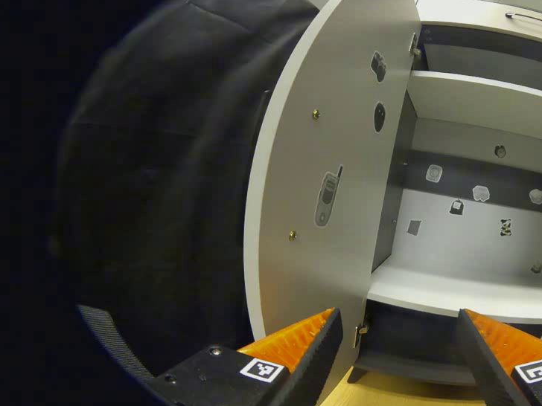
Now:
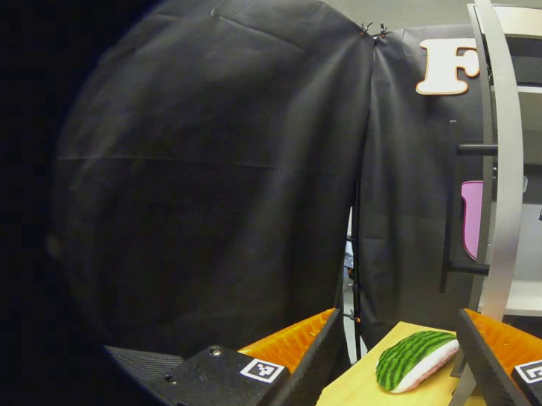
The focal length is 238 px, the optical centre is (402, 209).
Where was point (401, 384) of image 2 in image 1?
hidden
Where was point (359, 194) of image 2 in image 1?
hidden
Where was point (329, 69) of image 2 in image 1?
[272, 49]
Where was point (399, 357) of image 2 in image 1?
hidden
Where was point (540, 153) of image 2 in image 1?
[461, 145]
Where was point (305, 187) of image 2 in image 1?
[223, 160]
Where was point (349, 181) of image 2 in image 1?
hidden
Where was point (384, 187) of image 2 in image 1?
hidden
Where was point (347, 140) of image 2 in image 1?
hidden
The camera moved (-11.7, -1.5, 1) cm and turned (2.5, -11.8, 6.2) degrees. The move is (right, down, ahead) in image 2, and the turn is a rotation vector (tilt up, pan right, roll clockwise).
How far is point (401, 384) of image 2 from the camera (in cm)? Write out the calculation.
Match in image 1: hidden, so can't triangulate
Estimated depth ≈ 41.0 cm
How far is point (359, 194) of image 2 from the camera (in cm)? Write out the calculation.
Match in image 1: hidden, so can't triangulate
Estimated depth ≈ 71.4 cm
